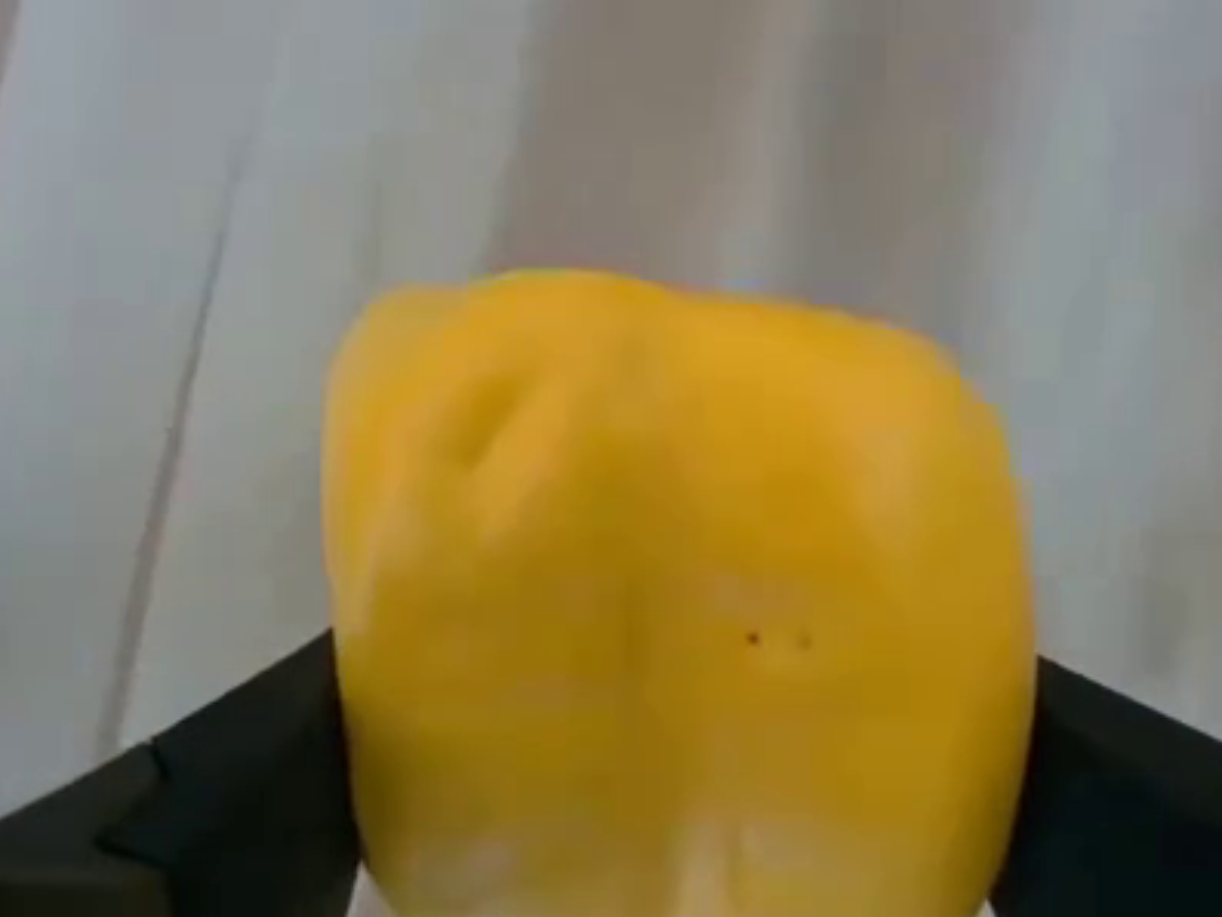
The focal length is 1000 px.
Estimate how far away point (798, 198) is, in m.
0.163
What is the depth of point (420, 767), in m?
0.083
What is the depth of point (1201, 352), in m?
0.161
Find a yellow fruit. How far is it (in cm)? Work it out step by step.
Pixel: (678, 533)
Endpoints: (340, 658), (1032, 658)
Span in pixels = 1032 − 340 = 692 px
Real span ≈ 5.8 cm
Depth = focal length × real span / span in pixels = 1000 × 5.8 / 692 = 8.4 cm
